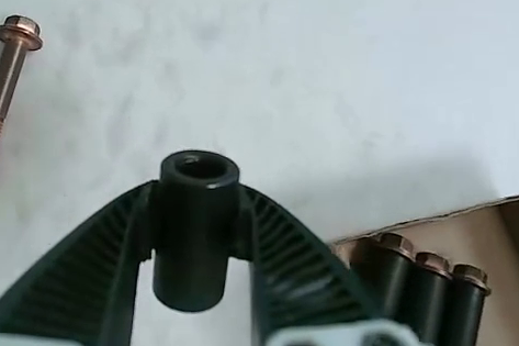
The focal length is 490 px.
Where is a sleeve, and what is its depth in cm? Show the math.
Pixel: (192, 237)
Edges: (198, 151), (198, 312)
Span in pixels = 312 - 151 = 161 px
Physical span ~ 4.2 cm
Depth = focal length * physical span / span in pixels = 490 * 4.2 / 161 = 12.8 cm
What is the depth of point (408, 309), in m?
0.23
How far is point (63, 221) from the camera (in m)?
0.21
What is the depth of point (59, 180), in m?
0.21
